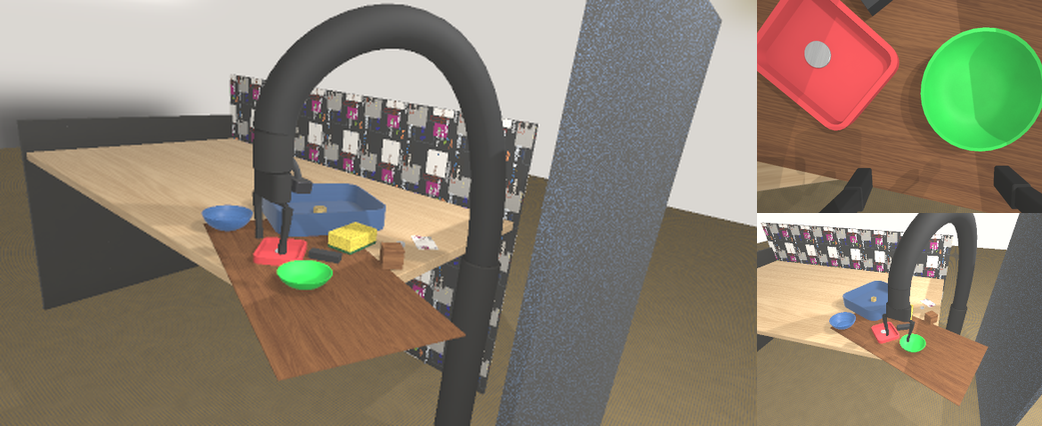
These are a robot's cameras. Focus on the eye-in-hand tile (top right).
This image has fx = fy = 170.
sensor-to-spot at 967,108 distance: 16.3 cm.
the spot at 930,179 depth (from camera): 18.1 cm.
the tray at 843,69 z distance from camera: 17.2 cm.
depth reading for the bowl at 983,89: 15.9 cm.
